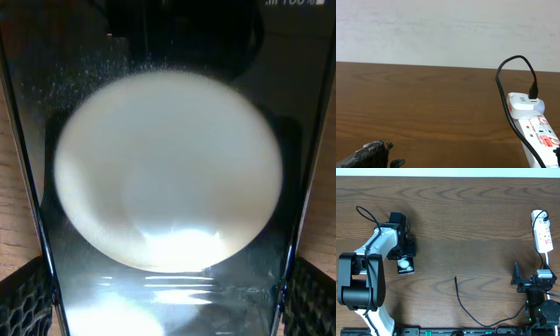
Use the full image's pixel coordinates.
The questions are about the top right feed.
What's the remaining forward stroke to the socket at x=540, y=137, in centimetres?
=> ~17.2 centimetres
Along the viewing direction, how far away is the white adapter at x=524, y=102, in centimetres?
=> ~33.5 centimetres
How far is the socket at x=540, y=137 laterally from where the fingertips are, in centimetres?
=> 12.3 centimetres to the right
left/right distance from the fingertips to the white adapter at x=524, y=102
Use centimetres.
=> 10.5 centimetres to the right
